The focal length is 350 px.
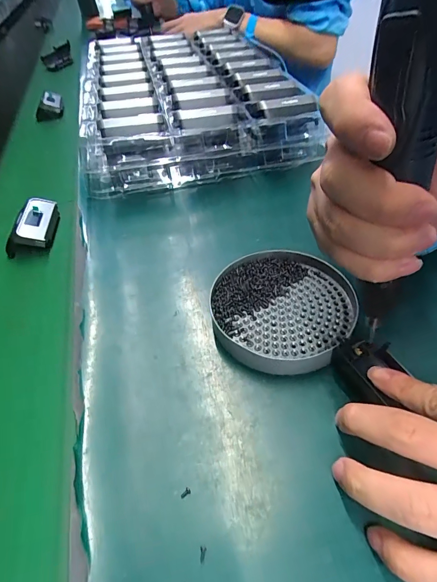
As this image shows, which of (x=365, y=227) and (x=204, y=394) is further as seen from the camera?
(x=204, y=394)

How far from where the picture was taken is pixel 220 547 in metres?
0.187

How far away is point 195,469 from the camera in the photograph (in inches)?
8.38

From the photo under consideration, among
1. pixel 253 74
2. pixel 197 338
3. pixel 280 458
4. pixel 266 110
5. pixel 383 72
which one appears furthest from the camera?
pixel 253 74

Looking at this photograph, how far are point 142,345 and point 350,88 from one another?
0.217m

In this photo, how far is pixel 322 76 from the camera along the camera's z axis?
775 mm

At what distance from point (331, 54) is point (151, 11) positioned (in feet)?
1.749

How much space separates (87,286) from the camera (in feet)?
1.057

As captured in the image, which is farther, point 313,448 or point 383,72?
point 313,448

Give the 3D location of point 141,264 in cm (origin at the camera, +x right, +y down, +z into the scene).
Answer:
(-7.8, -2.7, 35.0)

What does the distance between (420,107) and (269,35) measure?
28.36 inches

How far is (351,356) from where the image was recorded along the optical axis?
0.837ft

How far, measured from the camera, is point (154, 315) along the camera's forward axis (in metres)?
0.302

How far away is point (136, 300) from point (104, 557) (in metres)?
0.186

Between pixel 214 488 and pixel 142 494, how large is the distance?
42 millimetres

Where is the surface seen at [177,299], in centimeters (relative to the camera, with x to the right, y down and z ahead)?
(-3.7, 0.8, 31.5)

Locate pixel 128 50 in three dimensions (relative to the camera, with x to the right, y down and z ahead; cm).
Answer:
(-16.5, -44.2, 64.0)

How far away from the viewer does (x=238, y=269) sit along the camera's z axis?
1.020ft

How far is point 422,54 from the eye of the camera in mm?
141

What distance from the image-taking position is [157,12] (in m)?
0.977

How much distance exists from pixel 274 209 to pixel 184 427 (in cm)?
28.4

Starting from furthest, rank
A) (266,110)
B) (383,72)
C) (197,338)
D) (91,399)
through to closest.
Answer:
(266,110) > (197,338) > (91,399) > (383,72)

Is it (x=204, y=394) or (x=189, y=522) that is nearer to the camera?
(x=189, y=522)
